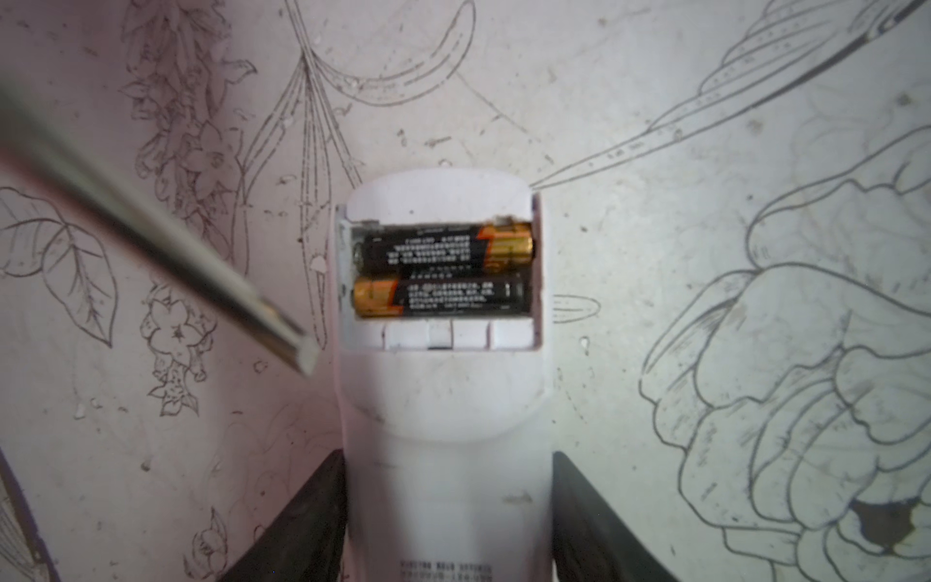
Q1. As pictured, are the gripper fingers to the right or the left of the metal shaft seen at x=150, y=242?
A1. right

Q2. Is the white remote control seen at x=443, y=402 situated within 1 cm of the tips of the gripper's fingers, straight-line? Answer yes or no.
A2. no

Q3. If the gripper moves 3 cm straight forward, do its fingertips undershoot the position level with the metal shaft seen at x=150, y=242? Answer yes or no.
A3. yes

